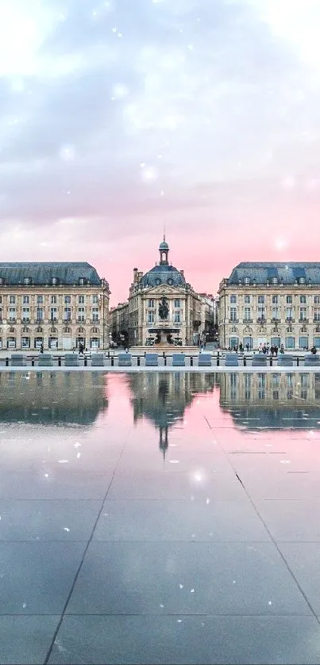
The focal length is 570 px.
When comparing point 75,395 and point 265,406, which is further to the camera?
point 75,395

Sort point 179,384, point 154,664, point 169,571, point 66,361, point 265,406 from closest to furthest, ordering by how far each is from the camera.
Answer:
1. point 154,664
2. point 169,571
3. point 265,406
4. point 179,384
5. point 66,361

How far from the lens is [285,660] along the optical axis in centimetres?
401

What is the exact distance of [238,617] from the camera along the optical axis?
4.54 metres

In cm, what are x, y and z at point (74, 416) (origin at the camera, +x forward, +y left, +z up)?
(1510, 226, -221)

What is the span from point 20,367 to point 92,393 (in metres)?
17.5

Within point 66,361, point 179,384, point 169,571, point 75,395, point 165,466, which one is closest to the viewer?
point 169,571

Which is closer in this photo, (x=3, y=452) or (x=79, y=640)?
(x=79, y=640)

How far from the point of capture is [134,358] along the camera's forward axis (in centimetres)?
5325

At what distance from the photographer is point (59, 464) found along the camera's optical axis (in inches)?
380

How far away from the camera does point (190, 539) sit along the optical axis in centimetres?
613

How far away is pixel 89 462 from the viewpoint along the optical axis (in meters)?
9.77

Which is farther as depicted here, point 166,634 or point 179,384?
point 179,384

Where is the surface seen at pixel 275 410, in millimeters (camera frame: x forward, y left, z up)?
(16406, -3313, -2224)

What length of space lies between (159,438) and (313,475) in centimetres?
390

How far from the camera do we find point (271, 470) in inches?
362

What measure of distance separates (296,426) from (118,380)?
15316mm

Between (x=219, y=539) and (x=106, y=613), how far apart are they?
1.87 m

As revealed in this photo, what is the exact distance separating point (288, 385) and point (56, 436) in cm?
1449

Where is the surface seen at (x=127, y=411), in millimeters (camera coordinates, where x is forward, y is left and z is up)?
(16109, 914, -2228)

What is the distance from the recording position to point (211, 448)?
11.0 meters

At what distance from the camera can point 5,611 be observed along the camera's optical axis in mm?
4641

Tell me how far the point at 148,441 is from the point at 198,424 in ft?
8.22
